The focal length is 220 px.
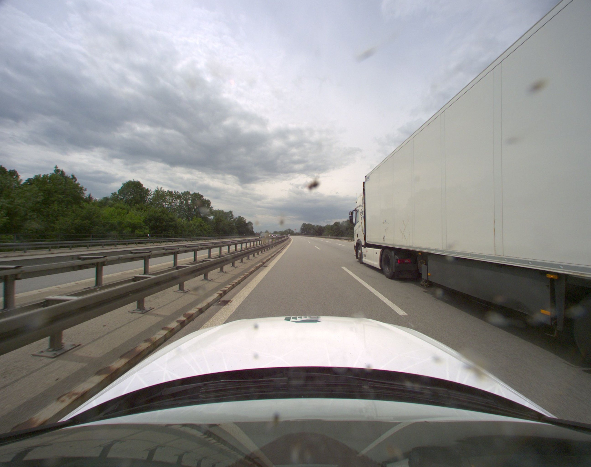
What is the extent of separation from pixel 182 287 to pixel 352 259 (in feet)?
30.8

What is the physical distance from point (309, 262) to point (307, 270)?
94.0 inches

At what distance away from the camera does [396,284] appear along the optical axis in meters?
6.50

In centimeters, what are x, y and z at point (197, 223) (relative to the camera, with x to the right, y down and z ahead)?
(-2856, -252, 6161)

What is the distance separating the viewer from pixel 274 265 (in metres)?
10.9

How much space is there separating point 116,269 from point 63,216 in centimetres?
4213

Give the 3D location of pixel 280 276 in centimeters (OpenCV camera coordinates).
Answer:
(-68, 157, 797)

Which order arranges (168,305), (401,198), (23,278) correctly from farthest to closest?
(401,198) → (168,305) → (23,278)

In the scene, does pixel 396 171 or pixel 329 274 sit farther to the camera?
pixel 329 274

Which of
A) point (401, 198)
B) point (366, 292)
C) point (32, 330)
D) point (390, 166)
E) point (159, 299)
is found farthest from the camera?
point (390, 166)

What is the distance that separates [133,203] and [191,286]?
8398 cm

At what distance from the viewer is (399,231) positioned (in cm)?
644

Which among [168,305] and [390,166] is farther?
[390,166]

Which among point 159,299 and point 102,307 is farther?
point 159,299

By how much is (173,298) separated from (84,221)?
40823 mm

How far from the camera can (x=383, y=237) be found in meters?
7.71

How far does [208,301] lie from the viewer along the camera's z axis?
188 inches

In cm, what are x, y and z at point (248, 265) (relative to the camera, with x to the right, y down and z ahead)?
(-231, 148, 994)

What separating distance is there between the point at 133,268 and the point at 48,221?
43.0m

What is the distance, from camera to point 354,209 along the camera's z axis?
434 inches

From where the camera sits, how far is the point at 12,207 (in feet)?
90.1

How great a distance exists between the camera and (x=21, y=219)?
29.9 metres

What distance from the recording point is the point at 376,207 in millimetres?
8404
